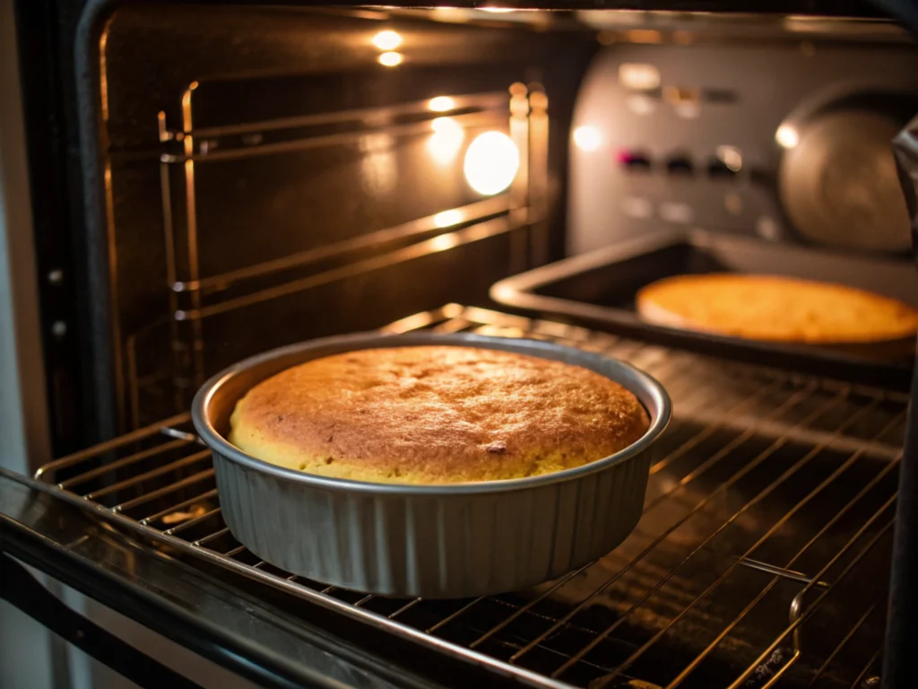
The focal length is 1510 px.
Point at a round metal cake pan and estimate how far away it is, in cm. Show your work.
Position in the image: (427, 513)
Endpoints: (218, 488), (640, 502)
Apparent size = √((640 − 218)² + (502 − 488)²) = 422 px
Real size ≈ 19.4 cm
Distance = focal length × real size ÷ apparent size = 1510 × 19.4 ÷ 422 = 69.4 cm
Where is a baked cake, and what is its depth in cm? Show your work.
Position in the image: (435, 416)
Endpoints: (233, 416), (645, 416)
Apparent size = 645 − 233 = 412 px
Real size ≈ 20.5 cm
Distance = focal length × real size ÷ apparent size = 1510 × 20.5 ÷ 412 = 75.1 cm
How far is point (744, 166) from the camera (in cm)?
111.7
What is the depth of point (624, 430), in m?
0.75
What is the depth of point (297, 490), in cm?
68.7
